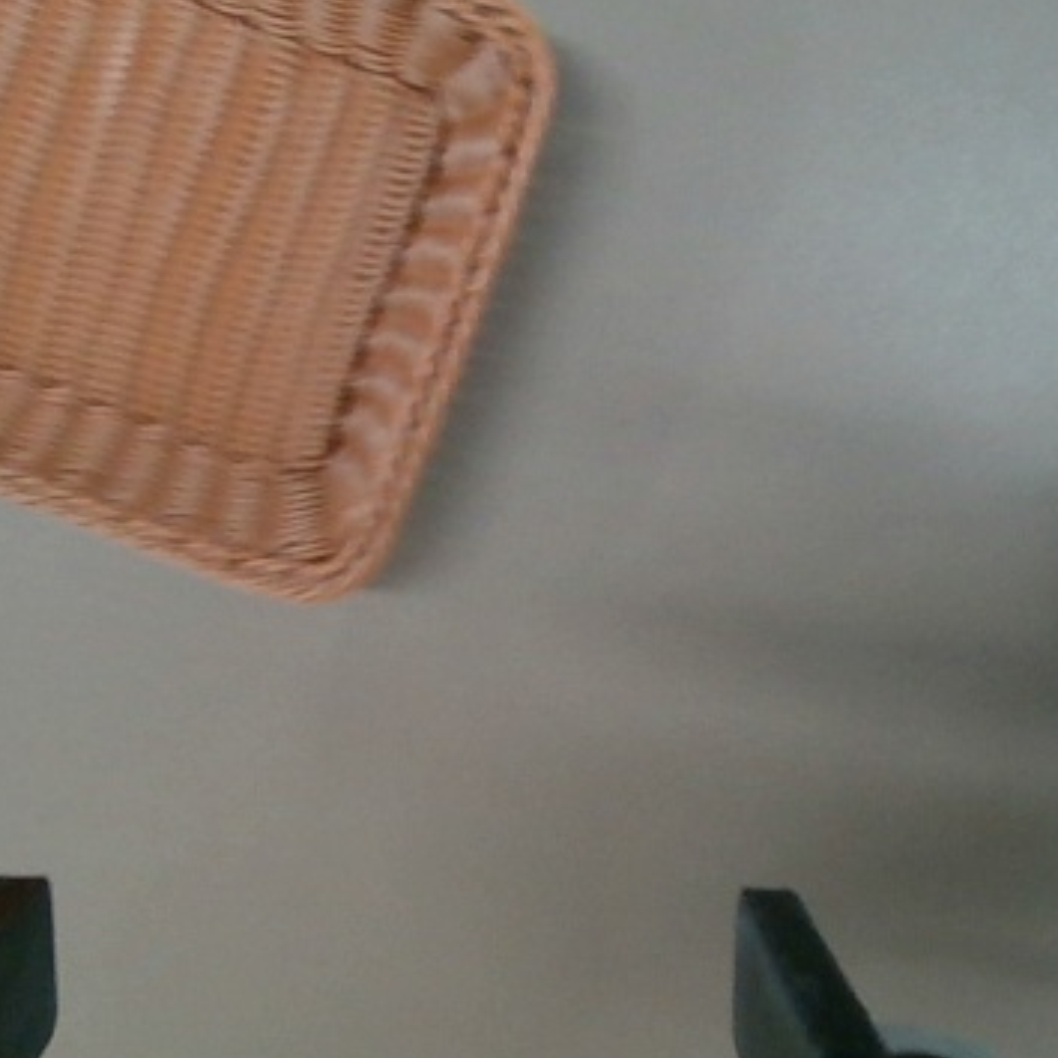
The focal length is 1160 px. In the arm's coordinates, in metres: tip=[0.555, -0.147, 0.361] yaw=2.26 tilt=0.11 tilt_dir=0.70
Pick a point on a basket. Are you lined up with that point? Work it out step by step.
Basket: pixel (43, 171)
Where the gripper would land: (445, 490)
Gap right in the image ~ -0.166 m
Gap up in the image ~ 0.141 m
Image right, in the arm's axes = (cos(yaw), sin(yaw)) = (cos(2.26), sin(2.26)) = (-0.636, 0.772)
Image up, in the arm's axes = (-sin(yaw), cos(yaw)) = (-0.772, -0.636)
Move = gap right * image right + gap up * image up = -0.166 * (-0.636, 0.772) + 0.141 * (-0.772, -0.636) = (-0.003, -0.218) m
Target = tip + move = (0.555, -0.147) + (-0.003, -0.218) = (0.552, -0.365) m
Length of the move = sqrt((-0.003)**2 + (-0.218)**2) = 0.218 m
Lined up (within 0.02 m)? 0.218 >= 0.02, so no
